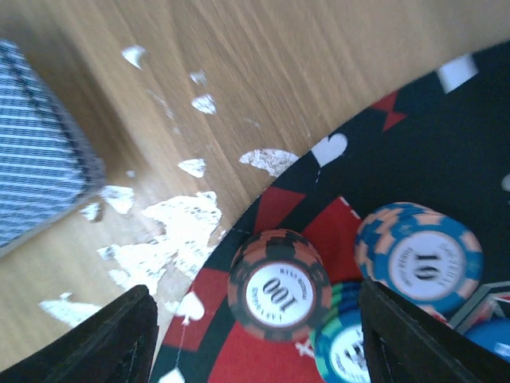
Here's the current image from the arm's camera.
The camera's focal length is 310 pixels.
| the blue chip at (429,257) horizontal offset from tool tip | 65 mm to the right |
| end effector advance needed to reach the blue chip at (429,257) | 24 mm |
